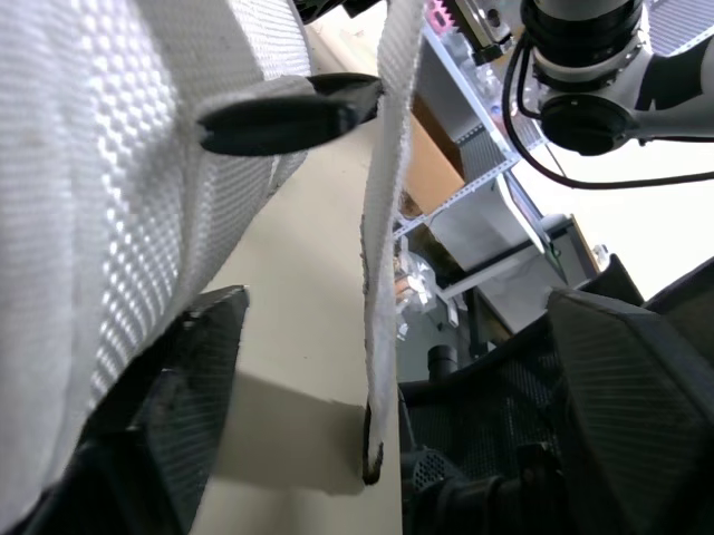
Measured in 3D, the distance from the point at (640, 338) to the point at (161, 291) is 7.2 centimeters.
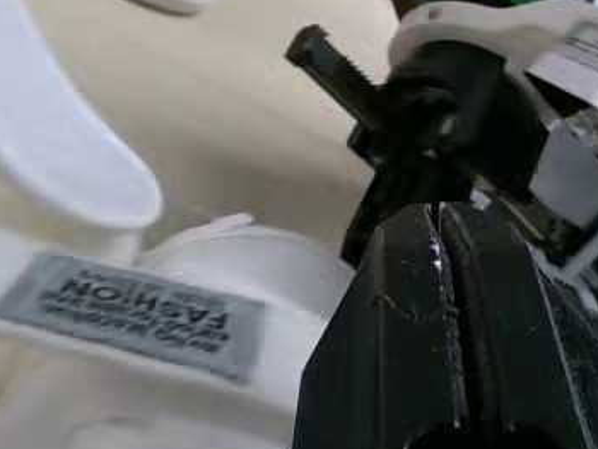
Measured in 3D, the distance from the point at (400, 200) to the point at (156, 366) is 13.0 centimeters.
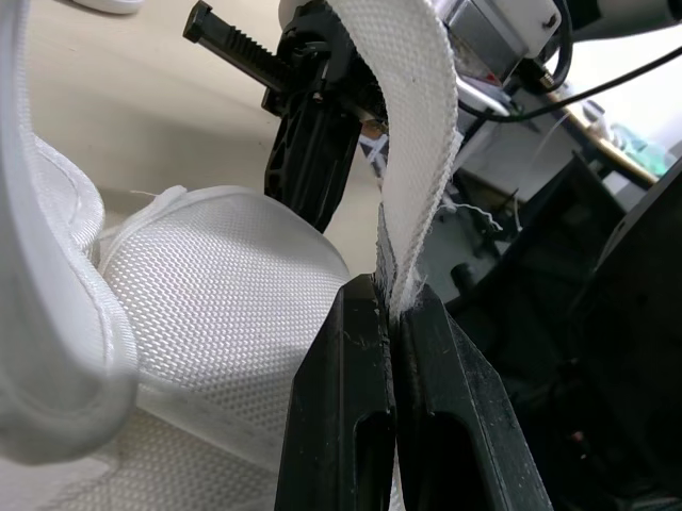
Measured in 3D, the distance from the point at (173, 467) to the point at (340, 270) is 8.4 centimeters.
